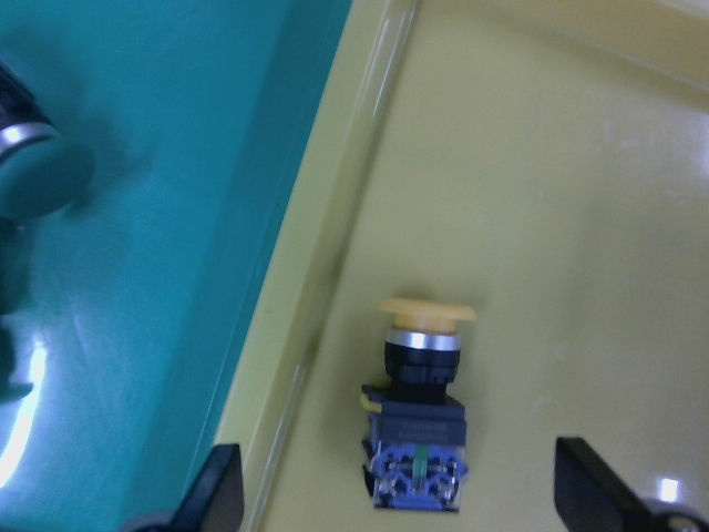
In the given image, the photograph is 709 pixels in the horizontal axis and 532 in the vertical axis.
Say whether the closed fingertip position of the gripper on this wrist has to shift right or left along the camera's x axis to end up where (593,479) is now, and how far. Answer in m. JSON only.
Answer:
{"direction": "right", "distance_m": 0.044}

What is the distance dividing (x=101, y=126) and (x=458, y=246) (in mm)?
157

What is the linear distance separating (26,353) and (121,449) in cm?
5.3

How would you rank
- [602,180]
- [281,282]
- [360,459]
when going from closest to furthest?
[281,282]
[360,459]
[602,180]

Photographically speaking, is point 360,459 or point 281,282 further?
point 360,459

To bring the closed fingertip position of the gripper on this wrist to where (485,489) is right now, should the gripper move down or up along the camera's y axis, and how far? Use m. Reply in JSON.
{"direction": "down", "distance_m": 0.037}

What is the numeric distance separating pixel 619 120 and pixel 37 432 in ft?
0.922

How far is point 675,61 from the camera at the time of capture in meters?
0.239

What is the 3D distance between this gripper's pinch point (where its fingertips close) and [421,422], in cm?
3.2

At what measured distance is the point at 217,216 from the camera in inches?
8.39

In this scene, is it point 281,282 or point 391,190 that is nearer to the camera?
point 281,282

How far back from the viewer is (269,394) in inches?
7.24

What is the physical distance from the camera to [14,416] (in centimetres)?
19.8

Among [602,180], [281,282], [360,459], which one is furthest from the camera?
[602,180]

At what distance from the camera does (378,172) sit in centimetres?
22.2

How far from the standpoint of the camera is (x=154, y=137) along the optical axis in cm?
21.3

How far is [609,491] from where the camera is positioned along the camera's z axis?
0.374ft

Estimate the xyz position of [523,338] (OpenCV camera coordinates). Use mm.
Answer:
(72, 31, 224)

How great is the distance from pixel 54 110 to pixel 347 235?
13.0cm

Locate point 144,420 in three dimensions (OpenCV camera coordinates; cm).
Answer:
(-8.4, 6.1, 20.3)

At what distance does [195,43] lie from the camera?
0.218m

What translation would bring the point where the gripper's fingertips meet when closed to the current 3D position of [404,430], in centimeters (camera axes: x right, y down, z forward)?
(0.6, 0.3, 2.9)

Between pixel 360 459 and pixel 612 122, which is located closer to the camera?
pixel 360 459

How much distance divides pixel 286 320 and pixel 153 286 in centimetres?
6.1

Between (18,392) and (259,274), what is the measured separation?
103 millimetres

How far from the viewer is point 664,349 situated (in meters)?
0.230

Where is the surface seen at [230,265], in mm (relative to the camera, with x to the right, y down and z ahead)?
(-52, 0, 212)
